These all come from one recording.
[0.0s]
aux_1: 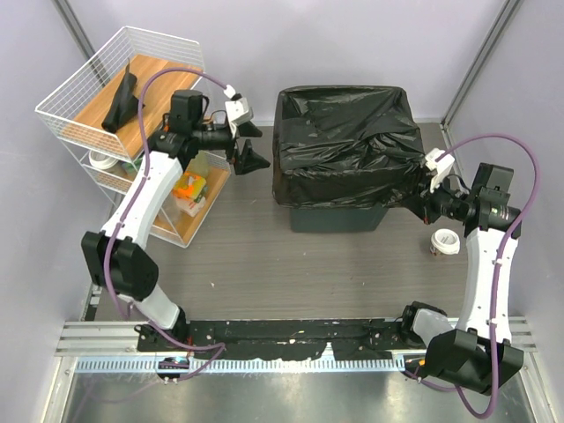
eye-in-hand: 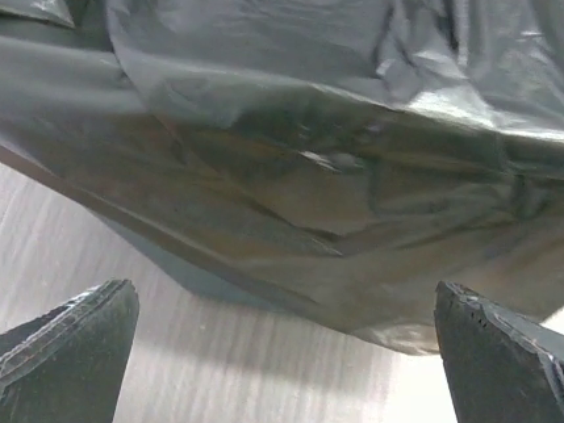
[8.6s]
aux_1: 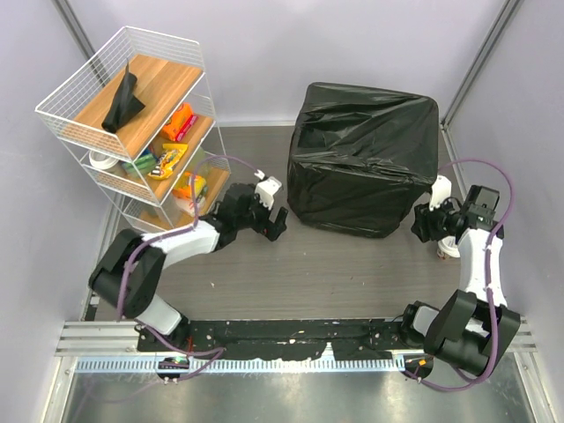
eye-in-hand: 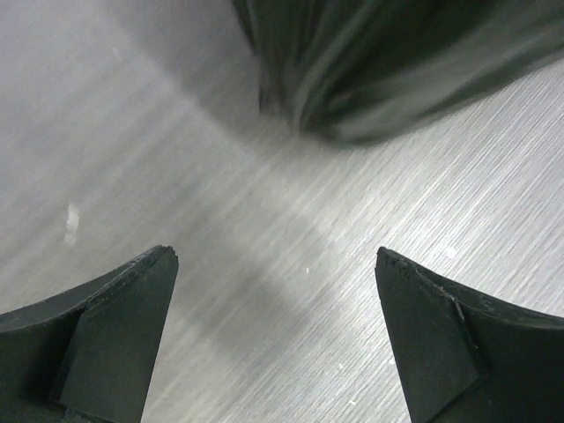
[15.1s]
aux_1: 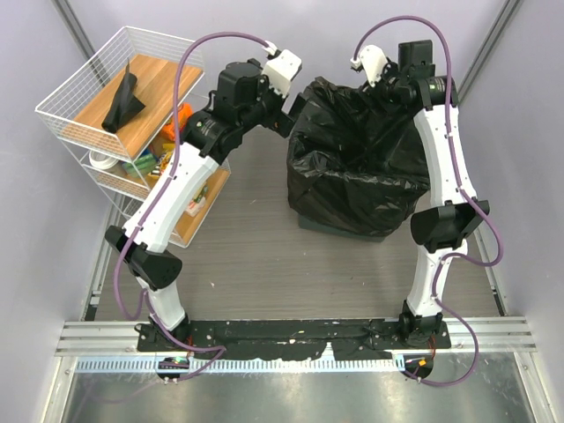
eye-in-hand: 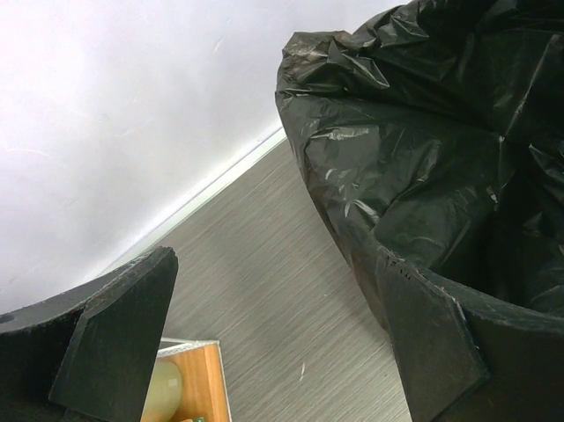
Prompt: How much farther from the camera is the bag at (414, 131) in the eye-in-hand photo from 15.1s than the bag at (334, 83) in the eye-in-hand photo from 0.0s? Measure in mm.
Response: 113 millimeters

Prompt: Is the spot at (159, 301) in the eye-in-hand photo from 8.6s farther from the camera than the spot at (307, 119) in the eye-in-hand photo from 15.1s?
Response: no

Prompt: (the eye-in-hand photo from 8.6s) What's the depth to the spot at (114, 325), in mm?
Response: 93 millimeters

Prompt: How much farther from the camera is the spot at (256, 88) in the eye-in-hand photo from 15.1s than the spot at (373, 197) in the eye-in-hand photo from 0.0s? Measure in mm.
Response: 413 millimeters

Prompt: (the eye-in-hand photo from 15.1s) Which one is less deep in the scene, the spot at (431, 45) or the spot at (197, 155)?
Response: the spot at (431, 45)

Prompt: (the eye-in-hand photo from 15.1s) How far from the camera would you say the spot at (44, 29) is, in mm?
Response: 344 millimeters

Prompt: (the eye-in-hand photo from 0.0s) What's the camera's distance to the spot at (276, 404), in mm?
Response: 419 millimeters

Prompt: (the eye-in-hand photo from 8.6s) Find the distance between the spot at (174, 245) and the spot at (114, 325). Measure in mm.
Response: 116 millimeters

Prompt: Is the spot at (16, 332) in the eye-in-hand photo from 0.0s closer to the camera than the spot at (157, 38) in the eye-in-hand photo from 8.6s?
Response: yes

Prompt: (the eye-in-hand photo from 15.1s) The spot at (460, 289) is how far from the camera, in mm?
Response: 97 millimeters

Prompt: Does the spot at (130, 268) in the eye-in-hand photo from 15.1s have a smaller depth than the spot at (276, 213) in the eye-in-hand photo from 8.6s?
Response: yes

